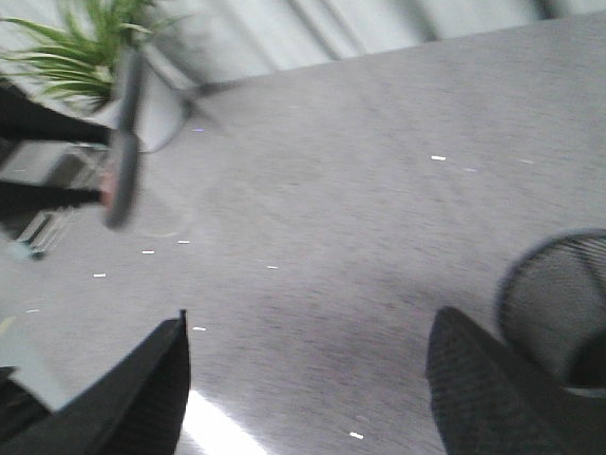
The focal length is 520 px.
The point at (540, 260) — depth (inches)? 11.4 in.
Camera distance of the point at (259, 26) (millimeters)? 876 mm.
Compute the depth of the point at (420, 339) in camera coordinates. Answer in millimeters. 411 mm.
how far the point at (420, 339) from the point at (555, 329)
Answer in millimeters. 117 mm.
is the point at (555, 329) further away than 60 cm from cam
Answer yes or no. No.
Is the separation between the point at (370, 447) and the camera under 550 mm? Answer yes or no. Yes.
